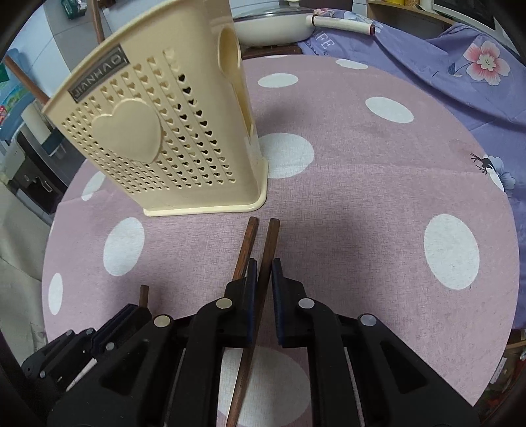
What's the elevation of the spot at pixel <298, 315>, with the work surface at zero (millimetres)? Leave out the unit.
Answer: 51
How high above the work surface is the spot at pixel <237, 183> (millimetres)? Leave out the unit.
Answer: 33
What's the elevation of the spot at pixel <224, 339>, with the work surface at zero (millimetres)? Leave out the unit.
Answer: 62
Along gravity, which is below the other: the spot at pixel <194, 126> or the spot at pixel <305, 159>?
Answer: spot at pixel <305, 159>
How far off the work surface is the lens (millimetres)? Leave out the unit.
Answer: 138
